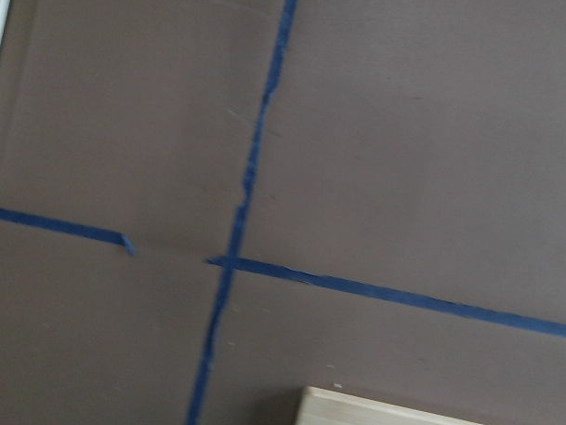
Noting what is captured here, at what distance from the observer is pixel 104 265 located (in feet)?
1.16

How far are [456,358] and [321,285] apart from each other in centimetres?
12.0

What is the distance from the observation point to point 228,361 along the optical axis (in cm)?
34.6

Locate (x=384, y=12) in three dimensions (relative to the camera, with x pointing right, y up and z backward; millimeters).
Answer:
(82, 163, -348)

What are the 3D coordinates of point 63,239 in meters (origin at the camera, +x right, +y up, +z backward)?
(-0.180, -0.022, -0.354)

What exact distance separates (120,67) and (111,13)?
0.154 ft

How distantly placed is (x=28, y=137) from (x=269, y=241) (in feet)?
0.72

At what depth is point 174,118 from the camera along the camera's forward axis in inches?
13.92

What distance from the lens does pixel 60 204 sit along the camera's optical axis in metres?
0.35

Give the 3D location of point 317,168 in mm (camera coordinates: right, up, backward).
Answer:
(28, 35, -348)

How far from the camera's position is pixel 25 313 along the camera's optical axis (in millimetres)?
353

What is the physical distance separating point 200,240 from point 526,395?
0.28 m

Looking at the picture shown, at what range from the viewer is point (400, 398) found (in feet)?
1.11

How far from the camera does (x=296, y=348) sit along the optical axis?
13.55 inches

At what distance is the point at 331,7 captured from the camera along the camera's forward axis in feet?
1.15

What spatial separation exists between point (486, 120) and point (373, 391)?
23.3 centimetres

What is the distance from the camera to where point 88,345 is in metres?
0.35

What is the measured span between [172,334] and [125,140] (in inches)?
6.41
